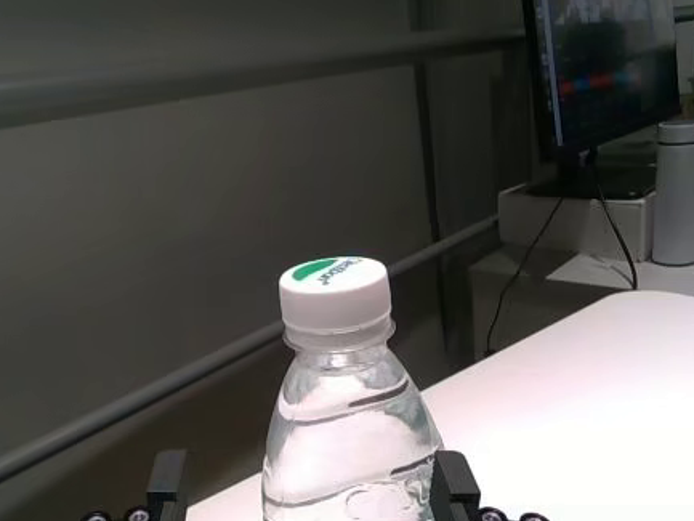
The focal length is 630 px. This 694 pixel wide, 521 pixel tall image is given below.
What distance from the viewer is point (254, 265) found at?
1.065 m

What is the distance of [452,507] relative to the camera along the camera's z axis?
152mm

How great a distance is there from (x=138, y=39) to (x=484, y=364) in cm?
63.1

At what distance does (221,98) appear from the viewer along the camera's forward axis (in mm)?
983

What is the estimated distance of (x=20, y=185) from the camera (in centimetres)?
76.0

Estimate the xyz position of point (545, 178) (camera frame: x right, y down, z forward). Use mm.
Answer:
(390, -160, 1305)

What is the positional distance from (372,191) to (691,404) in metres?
0.819

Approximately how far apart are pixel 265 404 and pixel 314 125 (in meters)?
0.511

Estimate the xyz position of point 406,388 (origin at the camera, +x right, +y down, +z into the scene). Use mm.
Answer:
(19, 42, 204)

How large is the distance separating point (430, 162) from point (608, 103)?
0.401m

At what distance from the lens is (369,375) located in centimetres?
19.1

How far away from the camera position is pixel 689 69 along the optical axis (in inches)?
93.82

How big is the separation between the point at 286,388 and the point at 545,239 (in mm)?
1093

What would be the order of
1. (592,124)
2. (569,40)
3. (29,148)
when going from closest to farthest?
(29,148), (569,40), (592,124)

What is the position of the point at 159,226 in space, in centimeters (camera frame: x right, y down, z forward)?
(-28.1, -5.0, 91.9)

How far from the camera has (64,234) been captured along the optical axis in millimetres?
811

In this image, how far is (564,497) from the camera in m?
0.427

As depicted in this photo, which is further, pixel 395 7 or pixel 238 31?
pixel 395 7

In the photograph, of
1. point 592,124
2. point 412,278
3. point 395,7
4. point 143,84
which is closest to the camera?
point 143,84

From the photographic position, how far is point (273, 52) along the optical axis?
0.801 meters

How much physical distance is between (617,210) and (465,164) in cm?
46.5

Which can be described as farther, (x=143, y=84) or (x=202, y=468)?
(x=202, y=468)

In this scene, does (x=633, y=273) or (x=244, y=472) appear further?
(x=244, y=472)
